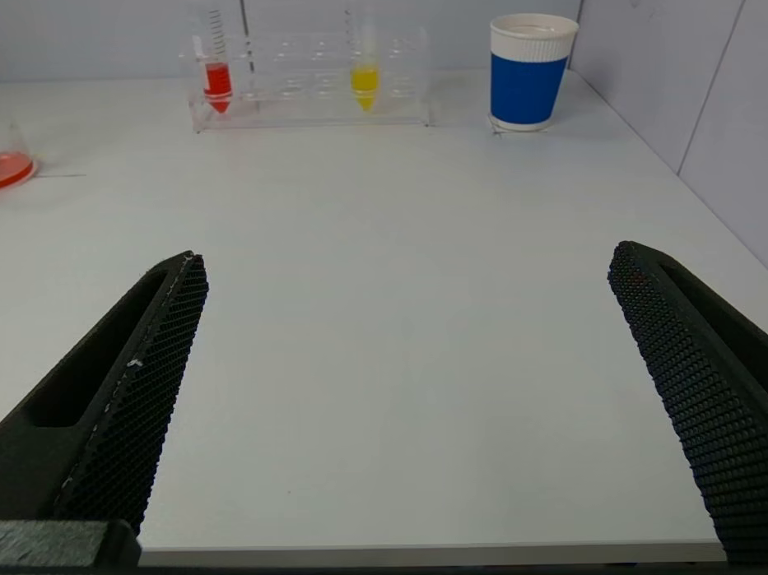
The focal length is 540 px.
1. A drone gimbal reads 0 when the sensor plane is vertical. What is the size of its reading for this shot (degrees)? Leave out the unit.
39
